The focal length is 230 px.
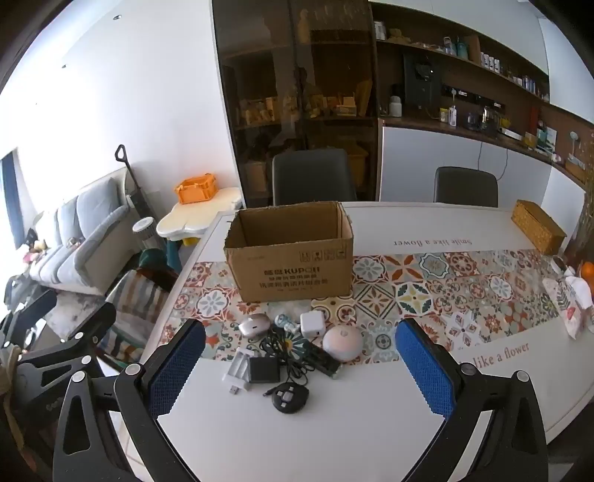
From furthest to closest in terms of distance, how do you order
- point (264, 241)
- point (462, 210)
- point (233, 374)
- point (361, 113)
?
point (361, 113)
point (462, 210)
point (264, 241)
point (233, 374)

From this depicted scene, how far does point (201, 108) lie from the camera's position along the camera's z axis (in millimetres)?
1315

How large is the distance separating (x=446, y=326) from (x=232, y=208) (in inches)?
53.09

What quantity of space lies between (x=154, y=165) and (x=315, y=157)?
1478 mm

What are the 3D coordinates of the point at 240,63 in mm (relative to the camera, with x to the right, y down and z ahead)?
(-337, -1080, 913)

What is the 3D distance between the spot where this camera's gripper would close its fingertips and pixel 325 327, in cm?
29.0

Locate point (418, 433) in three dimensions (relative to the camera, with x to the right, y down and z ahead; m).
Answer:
(0.186, 0.282, 0.241)

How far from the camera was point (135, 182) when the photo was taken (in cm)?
147.9

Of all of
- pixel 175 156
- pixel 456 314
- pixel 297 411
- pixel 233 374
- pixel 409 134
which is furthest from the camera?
pixel 175 156

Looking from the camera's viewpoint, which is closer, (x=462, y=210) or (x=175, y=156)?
(x=462, y=210)

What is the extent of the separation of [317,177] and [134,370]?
108.0 centimetres

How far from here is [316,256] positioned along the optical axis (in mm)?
404

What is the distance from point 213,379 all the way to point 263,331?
136mm

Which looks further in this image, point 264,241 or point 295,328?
point 264,241

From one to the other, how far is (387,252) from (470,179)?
607mm

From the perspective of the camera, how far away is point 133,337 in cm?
42.6

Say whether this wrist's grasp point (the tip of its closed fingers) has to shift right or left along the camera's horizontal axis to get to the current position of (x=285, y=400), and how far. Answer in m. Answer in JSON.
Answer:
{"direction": "left", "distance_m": 0.025}

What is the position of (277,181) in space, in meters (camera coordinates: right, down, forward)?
(-0.112, -0.354, 1.048)

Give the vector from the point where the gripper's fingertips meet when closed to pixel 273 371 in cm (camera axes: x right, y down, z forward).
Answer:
(-4.6, 15.3, 21.0)

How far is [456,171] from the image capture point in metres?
0.732

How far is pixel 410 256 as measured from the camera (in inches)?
22.03

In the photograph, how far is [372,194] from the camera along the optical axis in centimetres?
141.3

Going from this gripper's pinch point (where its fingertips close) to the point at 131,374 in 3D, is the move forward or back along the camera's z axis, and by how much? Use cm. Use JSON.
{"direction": "back", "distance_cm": 7.1}

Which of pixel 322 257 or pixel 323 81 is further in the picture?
pixel 323 81

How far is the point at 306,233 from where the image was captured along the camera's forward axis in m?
0.545

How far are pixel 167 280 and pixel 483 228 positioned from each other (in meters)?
1.072

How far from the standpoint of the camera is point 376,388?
1.050 feet
